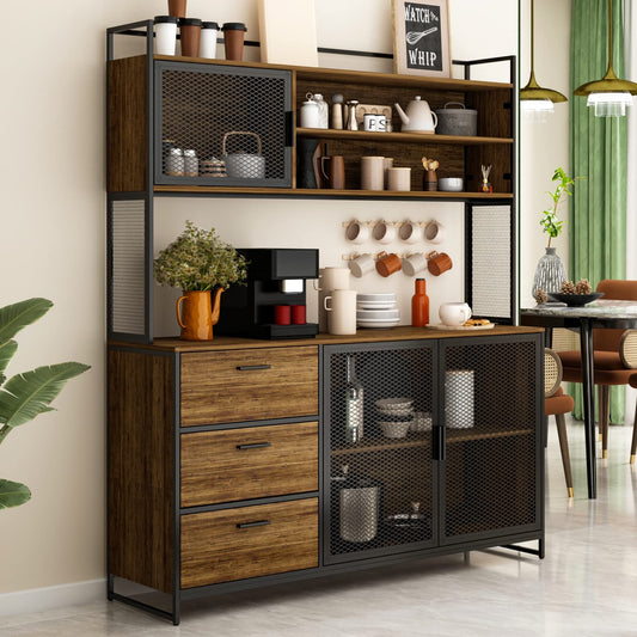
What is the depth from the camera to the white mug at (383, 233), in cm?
468.8
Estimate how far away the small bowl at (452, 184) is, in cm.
470.3
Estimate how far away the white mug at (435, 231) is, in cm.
484.0
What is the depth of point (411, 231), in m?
4.789
